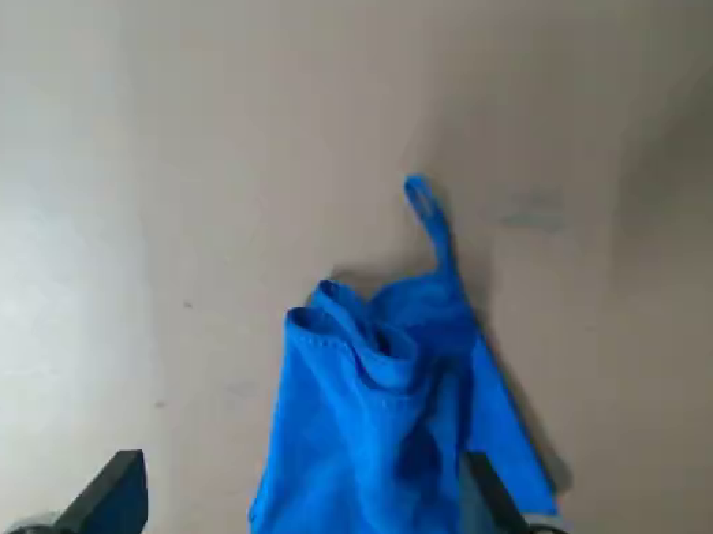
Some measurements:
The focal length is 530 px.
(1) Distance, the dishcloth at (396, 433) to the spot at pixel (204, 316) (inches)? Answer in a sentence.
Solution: A string stretched from the dishcloth at (396, 433) to the spot at pixel (204, 316) would measure 4.3 in.
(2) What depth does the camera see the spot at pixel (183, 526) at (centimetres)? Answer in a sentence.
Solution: The spot at pixel (183, 526) lies at roughly 29.4 cm from the camera.
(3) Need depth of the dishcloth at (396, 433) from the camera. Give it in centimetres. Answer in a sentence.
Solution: The range from the camera to the dishcloth at (396, 433) is 25.2 cm.
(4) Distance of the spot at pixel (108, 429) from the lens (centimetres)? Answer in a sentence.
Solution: From the viewpoint of this photo, the spot at pixel (108, 429) is 27.5 cm away.
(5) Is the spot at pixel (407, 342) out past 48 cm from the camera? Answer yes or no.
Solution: No.
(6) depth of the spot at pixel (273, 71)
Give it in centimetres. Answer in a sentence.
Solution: From where the picture was taken, the spot at pixel (273, 71) is about 23.2 cm away.
